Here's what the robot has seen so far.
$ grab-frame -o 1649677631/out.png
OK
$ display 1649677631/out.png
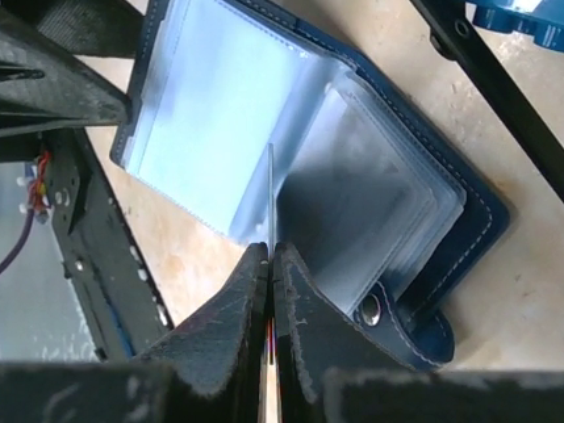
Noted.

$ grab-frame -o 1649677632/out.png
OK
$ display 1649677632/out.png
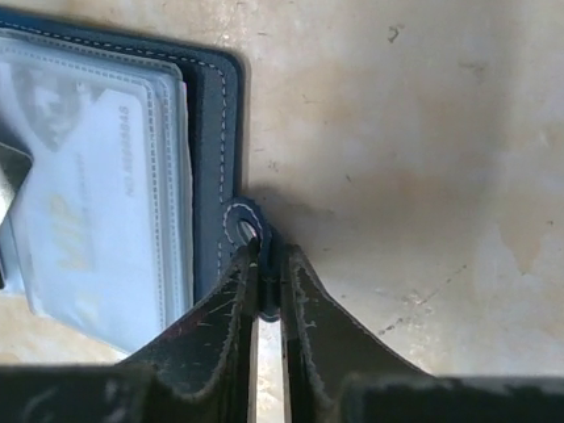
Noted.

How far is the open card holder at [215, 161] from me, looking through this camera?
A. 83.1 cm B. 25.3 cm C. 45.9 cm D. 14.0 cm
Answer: D
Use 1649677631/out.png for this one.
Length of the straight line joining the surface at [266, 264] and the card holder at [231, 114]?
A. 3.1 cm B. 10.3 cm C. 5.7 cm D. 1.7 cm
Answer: B
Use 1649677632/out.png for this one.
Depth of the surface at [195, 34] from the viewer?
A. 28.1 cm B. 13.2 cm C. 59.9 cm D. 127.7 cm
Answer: B
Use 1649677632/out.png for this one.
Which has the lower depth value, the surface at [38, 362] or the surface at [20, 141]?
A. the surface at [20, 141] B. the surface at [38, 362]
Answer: A
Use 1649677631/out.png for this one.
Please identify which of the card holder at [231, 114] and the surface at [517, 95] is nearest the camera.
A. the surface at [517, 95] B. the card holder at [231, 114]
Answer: A
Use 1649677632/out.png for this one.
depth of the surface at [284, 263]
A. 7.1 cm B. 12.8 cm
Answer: B
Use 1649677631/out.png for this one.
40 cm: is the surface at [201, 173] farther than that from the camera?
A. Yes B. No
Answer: B
